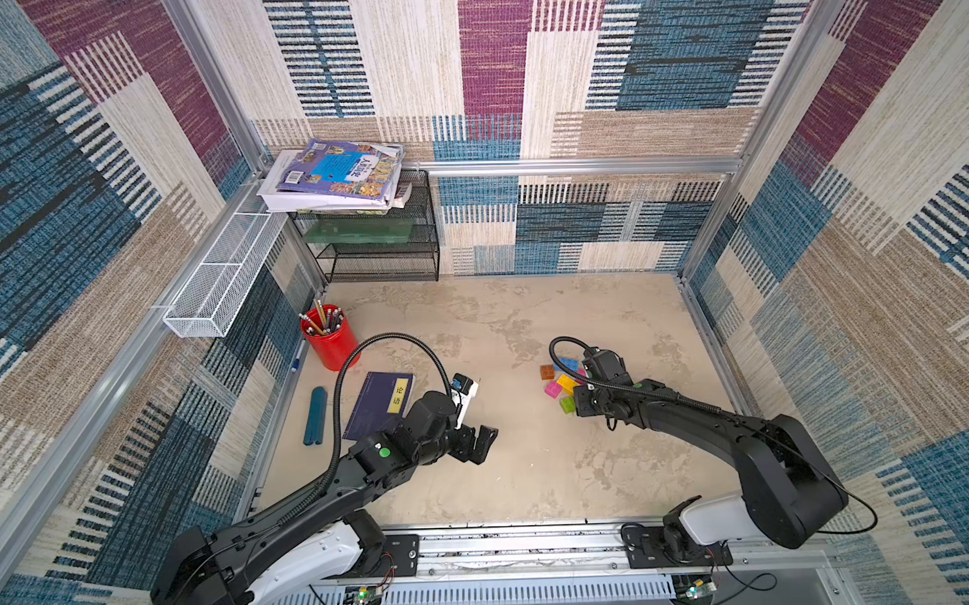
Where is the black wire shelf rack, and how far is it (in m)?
(401, 241), 0.962 m
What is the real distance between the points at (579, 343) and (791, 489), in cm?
43.9
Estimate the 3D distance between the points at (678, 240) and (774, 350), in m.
0.426
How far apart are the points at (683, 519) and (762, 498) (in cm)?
23.4
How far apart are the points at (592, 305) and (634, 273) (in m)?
0.224
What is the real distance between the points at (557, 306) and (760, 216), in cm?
55.6
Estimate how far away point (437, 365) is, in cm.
67.5
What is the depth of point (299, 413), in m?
0.951
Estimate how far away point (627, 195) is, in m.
1.061
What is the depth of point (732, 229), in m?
1.039
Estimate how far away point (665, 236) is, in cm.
117.1
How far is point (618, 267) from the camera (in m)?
1.266
